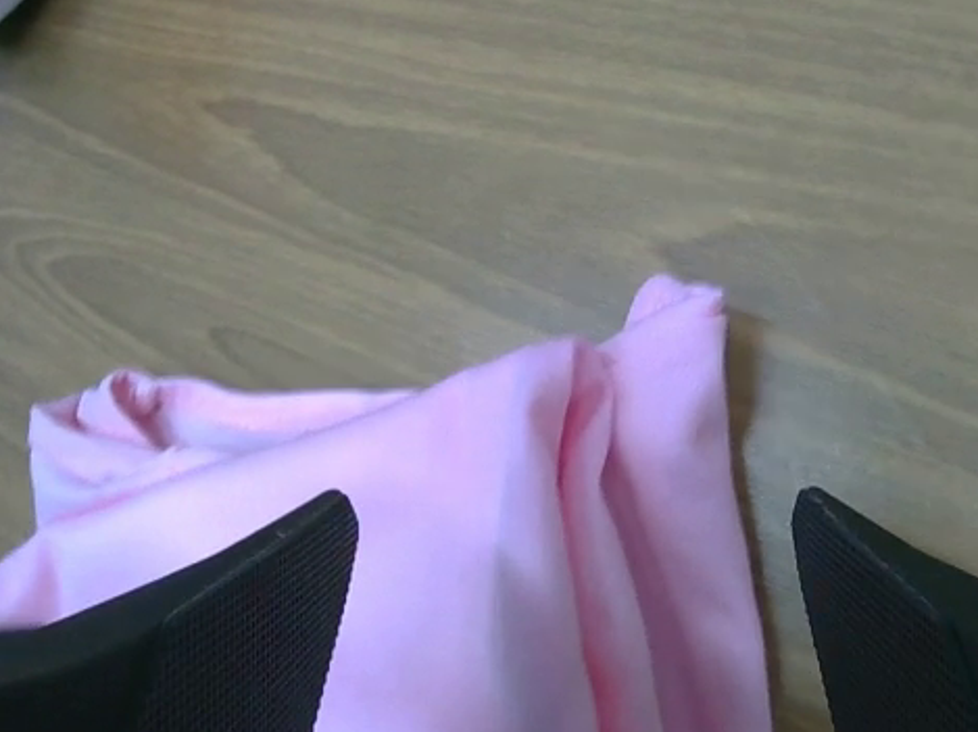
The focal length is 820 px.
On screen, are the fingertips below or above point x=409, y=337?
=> Below.
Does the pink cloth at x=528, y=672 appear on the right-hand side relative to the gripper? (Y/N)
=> N.
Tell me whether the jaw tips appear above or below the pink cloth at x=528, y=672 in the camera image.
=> Above.
